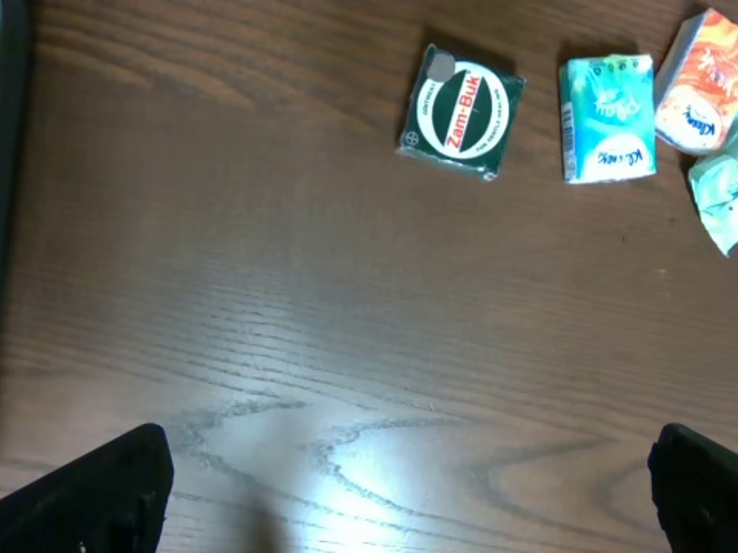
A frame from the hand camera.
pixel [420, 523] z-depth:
35.2 cm
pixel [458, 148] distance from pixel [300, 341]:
15.8 cm
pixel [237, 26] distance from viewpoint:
30.3 cm
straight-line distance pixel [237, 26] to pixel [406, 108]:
11.1 cm
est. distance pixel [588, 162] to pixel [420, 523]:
27.0 cm
